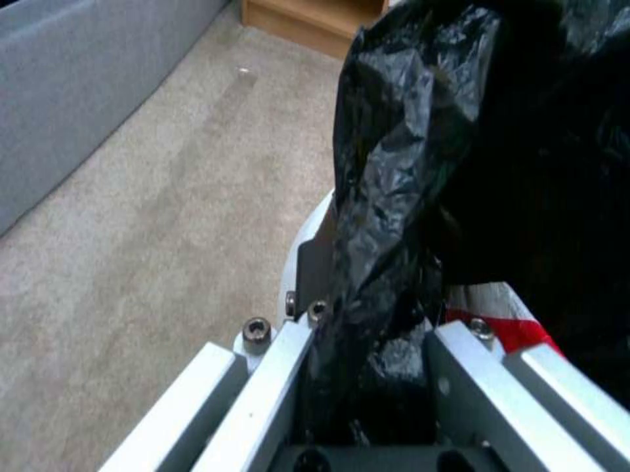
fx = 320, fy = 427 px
(1) How much distance separates the camera from the spot at pixel 270,101, in centimeters?
Solution: It's 75.1cm away.
(2) How much distance separates the camera from the spot at pixel 34,170, in centimeters?
Solution: It's 45.8cm away.
(3) How much distance separates the camera from the spot at pixel 109,359, in centimeters?
Solution: It's 38.7cm away.
(4) How much distance separates the camera from the spot at pixel 185,327, in centimeters?
Solution: It's 42.8cm away.
(5) How much distance separates the camera from the spot at pixel 38,354, in centimeters?
Solution: It's 37.4cm away.
(6) How much distance separates the camera from the spot at pixel 243,103, in centimeters?
Solution: It's 72.4cm away.
